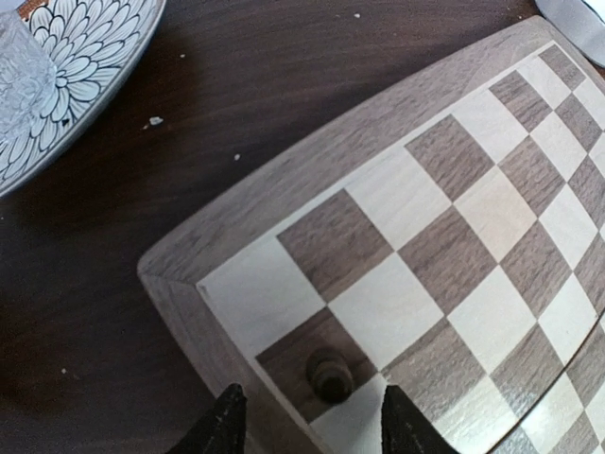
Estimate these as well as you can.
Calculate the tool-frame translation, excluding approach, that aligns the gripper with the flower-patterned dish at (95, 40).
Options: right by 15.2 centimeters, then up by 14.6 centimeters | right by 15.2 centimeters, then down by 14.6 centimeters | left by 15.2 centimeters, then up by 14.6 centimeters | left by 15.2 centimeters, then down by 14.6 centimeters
left by 15.2 centimeters, then up by 14.6 centimeters
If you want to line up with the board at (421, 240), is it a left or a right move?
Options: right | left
right
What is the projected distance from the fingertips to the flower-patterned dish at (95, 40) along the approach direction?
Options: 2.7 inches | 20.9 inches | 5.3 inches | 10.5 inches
5.3 inches
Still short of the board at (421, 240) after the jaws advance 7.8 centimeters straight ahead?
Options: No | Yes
No
